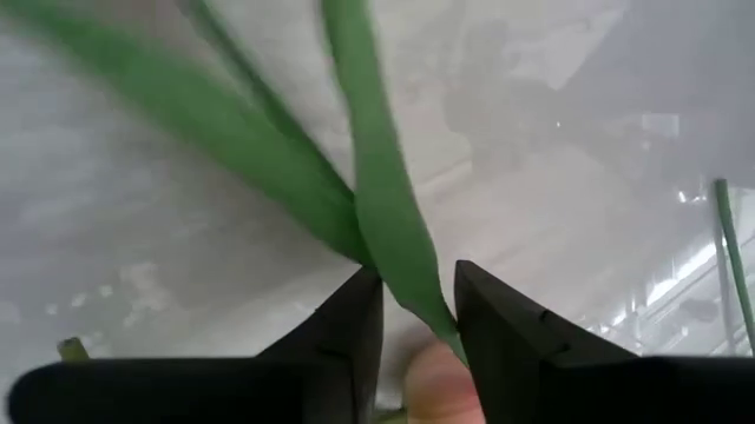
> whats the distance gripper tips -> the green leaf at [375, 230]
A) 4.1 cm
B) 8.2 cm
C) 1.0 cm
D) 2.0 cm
D
